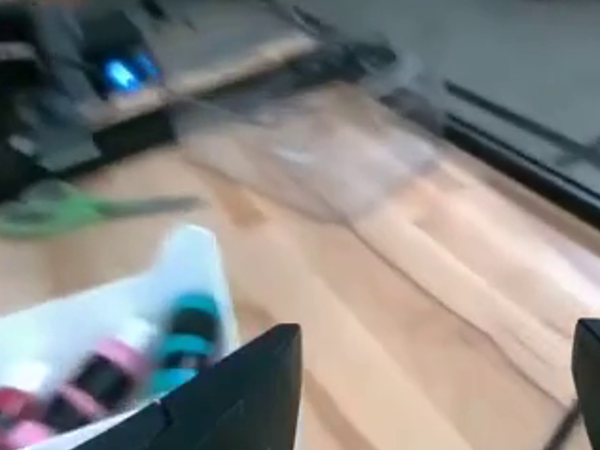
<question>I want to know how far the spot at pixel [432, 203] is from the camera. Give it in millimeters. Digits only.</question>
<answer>498</answer>
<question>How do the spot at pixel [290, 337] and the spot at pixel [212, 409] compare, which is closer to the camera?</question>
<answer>spot at pixel [212, 409]</answer>
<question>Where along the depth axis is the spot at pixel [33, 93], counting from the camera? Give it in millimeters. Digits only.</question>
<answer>471</answer>
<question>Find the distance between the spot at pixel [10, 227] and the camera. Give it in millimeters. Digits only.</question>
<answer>593</answer>
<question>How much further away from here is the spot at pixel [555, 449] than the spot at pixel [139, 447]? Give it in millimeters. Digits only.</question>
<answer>238</answer>
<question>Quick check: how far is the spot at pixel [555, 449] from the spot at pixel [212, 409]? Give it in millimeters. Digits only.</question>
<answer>288</answer>
